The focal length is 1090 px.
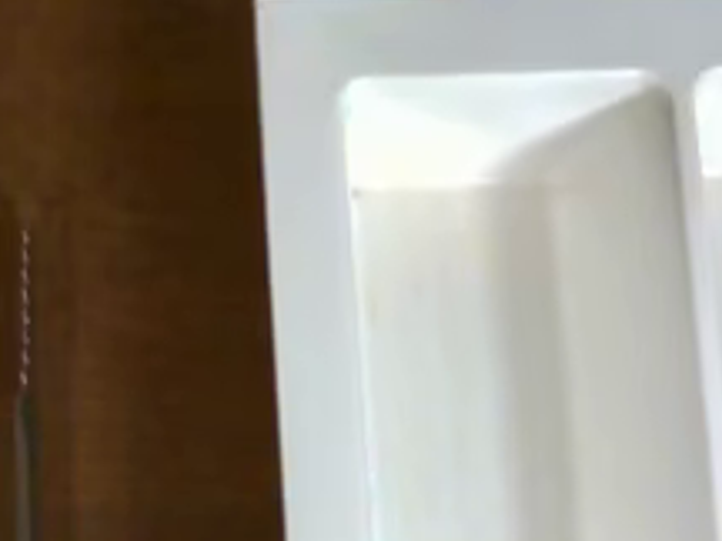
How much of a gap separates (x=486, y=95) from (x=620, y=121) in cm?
3.4

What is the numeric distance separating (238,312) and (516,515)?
0.09m

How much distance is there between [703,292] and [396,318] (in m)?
0.07

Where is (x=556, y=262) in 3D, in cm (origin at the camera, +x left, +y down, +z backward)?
(-4.9, -0.2, -29.0)

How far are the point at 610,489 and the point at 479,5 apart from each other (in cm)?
11.9

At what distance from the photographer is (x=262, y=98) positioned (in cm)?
23.6

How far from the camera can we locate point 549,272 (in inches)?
11.43

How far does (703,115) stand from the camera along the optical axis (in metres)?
0.27

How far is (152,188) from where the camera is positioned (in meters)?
0.28

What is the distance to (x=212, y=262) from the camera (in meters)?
0.28

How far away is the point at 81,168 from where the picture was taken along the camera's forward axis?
276mm

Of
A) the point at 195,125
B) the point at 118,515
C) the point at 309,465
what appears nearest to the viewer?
the point at 309,465

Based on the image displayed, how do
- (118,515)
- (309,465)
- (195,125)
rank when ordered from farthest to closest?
1. (195,125)
2. (118,515)
3. (309,465)

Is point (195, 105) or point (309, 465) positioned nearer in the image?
point (309, 465)

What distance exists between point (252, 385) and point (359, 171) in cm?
6.0

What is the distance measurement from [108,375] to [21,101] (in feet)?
0.25

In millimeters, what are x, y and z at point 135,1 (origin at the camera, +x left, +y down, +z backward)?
(60, -71, -288)

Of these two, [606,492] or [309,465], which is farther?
[606,492]

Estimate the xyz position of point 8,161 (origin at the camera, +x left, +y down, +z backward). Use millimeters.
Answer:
(91, -28, -273)

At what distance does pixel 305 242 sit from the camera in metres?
0.23

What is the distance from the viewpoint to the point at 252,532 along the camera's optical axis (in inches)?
10.44

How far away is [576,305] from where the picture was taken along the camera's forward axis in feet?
0.94
